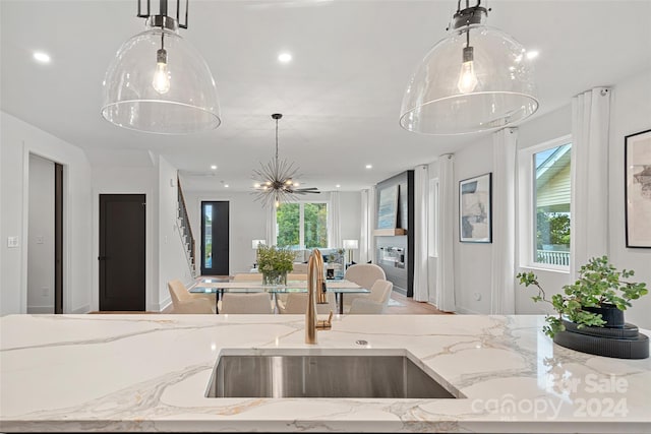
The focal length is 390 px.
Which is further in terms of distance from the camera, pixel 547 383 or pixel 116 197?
pixel 116 197

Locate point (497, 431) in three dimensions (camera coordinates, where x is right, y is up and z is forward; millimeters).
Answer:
(359, -446, 818)

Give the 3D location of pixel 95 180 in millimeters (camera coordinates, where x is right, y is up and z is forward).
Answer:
(-3674, 584, 6273)

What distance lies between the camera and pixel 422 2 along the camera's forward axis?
2.13m

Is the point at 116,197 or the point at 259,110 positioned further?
the point at 116,197

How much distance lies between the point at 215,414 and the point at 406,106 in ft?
3.52

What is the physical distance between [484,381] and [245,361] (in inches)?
28.7

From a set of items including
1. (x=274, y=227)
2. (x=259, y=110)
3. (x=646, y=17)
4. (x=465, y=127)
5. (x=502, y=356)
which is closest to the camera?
(x=502, y=356)

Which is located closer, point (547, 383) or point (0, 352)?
point (547, 383)

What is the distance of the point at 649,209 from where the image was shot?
293 cm

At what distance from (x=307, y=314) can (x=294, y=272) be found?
464 cm

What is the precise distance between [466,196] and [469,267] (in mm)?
1046

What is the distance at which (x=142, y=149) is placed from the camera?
5.92m

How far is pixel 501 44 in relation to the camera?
1199mm

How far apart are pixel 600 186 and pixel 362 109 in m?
2.21

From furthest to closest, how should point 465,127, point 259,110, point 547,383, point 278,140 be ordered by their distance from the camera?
point 278,140
point 259,110
point 465,127
point 547,383

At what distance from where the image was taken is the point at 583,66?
2941 mm

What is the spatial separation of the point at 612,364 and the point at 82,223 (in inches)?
260

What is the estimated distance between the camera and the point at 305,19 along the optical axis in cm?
230

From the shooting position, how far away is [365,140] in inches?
213

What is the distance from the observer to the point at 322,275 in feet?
4.39

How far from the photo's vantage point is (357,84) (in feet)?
10.9

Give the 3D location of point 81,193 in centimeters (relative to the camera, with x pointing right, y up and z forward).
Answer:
(-369, 35, 596)
